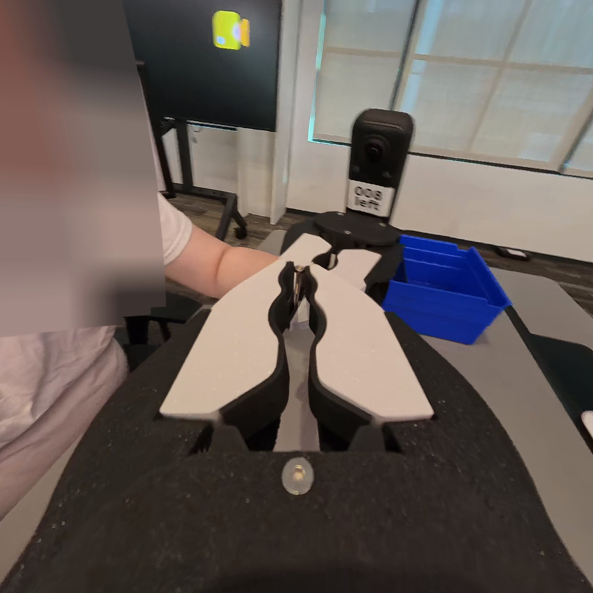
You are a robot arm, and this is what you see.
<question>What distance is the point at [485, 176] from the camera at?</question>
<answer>Approx. 2434 millimeters</answer>
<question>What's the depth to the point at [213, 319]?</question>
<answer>Approx. 90 millimeters</answer>
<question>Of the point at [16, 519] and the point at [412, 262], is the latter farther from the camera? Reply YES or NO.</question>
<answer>YES</answer>
